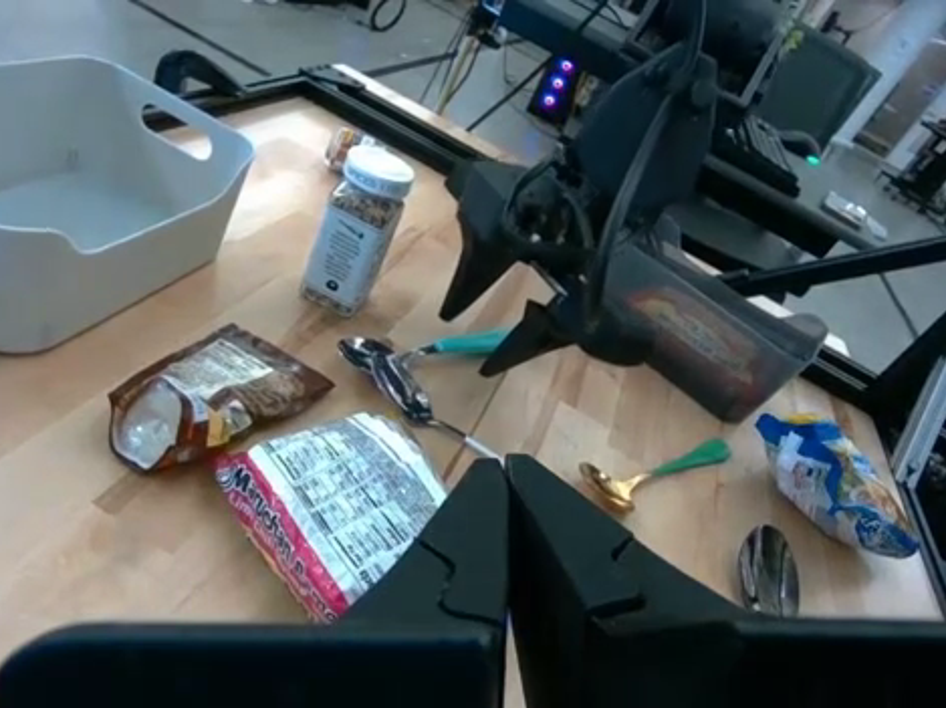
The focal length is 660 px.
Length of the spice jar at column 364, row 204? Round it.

Maybe 4 in.

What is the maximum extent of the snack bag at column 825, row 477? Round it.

I'd put the snack bag at column 825, row 477 at 5 in.

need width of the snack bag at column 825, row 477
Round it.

Roughly 2 in.

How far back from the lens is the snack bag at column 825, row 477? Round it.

About 17 in from the camera.

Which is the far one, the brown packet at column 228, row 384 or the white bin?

The white bin, by depth.

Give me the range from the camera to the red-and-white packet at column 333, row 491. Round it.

I'd say 11 in.

